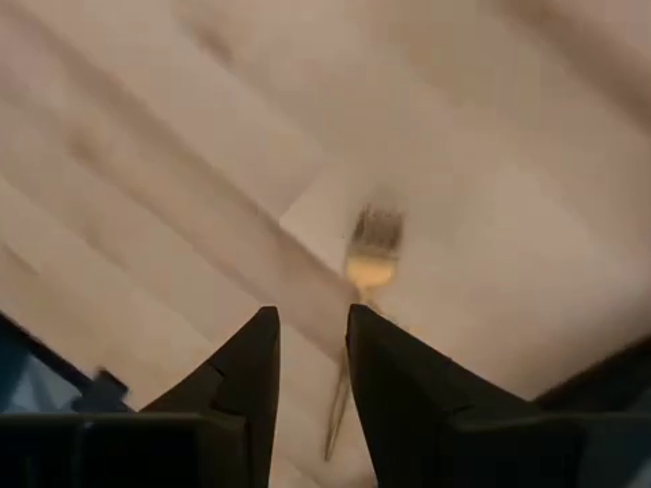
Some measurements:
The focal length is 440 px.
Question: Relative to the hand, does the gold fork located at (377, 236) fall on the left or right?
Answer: It's right for the gold fork located at (377, 236).

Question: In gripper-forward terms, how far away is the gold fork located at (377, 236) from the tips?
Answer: Roughly 10.0 centimeters.

